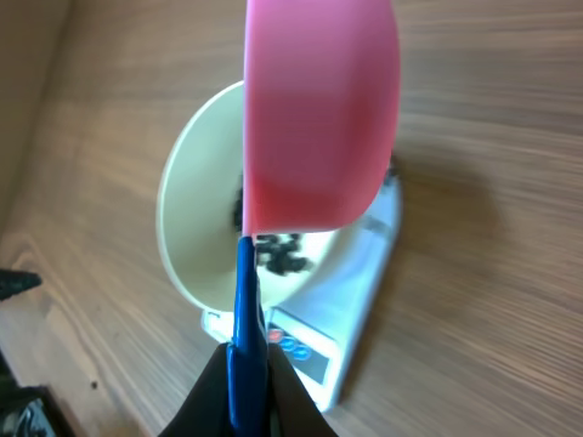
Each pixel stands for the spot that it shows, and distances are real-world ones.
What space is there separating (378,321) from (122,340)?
34.9 cm

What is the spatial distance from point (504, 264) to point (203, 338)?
286mm

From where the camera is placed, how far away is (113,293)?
0.519m

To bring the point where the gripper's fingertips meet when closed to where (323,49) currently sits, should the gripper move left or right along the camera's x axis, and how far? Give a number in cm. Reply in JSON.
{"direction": "right", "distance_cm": 1.8}

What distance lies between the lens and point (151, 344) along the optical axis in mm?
455

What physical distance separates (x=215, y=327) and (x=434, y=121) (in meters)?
0.263

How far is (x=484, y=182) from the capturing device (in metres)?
0.280

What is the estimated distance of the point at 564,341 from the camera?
0.242 m

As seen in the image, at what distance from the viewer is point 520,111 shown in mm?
274

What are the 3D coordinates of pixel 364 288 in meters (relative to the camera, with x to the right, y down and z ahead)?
(0.052, 0.051, 0.292)

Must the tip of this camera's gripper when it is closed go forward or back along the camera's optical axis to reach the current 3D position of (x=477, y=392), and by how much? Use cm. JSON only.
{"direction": "forward", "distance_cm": 16.8}

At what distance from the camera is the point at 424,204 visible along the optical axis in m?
0.300

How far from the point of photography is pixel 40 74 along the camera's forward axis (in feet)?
2.596

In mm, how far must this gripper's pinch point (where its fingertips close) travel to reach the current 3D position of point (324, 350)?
220

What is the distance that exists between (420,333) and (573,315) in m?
0.088

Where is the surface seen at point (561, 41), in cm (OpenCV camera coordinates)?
(17.1, -11.3, 26.8)

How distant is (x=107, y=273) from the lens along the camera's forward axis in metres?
0.537

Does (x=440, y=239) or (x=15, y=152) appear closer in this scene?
(x=440, y=239)

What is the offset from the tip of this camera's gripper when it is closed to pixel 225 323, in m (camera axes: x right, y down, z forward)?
(-0.053, 0.065, 0.274)

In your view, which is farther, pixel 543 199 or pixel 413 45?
pixel 413 45

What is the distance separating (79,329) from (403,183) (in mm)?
510

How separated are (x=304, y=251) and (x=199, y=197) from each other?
105mm

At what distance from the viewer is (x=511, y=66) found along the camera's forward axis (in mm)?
282

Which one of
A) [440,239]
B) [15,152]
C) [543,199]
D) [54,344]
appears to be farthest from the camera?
[15,152]

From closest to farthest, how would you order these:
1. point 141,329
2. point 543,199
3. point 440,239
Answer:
point 543,199 < point 440,239 < point 141,329

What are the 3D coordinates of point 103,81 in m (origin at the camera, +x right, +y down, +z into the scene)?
(-0.320, -0.233, 0.639)

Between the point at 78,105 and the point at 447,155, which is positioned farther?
the point at 78,105
